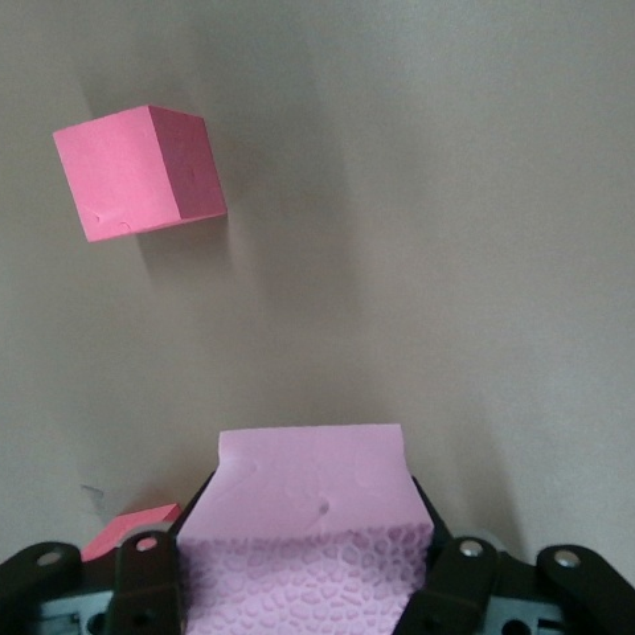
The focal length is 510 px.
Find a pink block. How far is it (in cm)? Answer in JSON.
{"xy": [138, 164], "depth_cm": 26.3}
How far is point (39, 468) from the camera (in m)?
0.404
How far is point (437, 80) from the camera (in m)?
0.281
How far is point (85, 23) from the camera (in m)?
0.311
